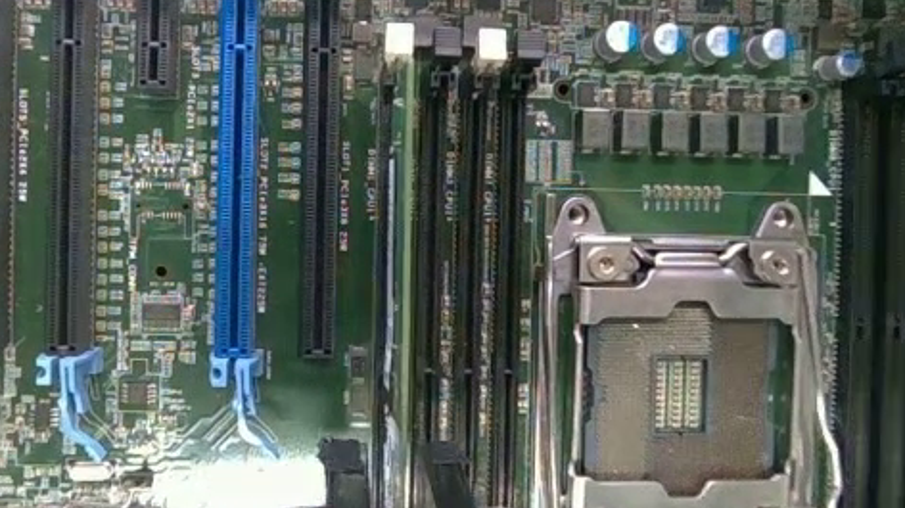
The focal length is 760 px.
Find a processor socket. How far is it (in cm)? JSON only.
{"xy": [691, 426], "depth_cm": 19.8}
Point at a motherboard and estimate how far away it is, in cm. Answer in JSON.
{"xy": [200, 154], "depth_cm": 19.3}
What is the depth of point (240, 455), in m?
0.194
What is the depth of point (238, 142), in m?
0.188
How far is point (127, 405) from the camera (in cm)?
19.2
